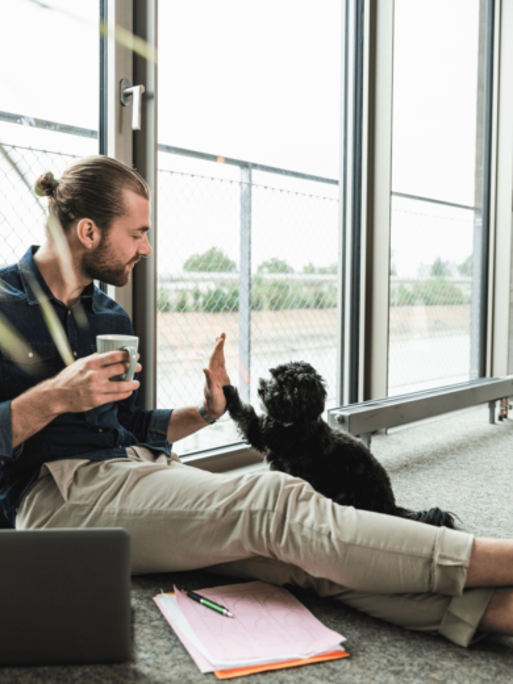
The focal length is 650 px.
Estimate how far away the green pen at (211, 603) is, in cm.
123.8
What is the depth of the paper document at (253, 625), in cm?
115.1
